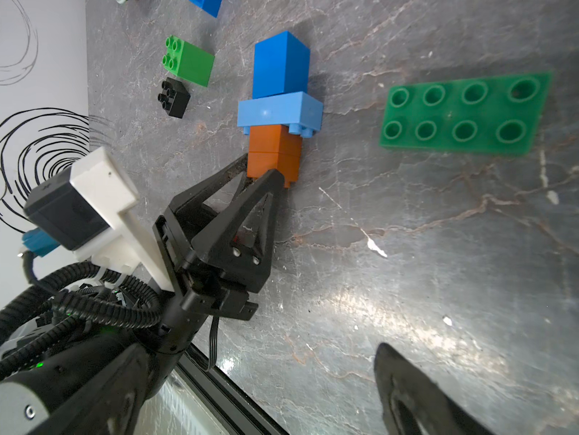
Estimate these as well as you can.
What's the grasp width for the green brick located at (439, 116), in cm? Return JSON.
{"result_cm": 3.3}
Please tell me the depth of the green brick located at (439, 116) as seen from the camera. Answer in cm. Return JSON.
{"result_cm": 12.7}
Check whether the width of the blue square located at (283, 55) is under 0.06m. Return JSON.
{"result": true}
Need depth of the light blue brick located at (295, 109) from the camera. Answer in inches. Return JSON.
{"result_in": 6.7}
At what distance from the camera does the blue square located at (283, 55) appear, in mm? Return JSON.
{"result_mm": 175}
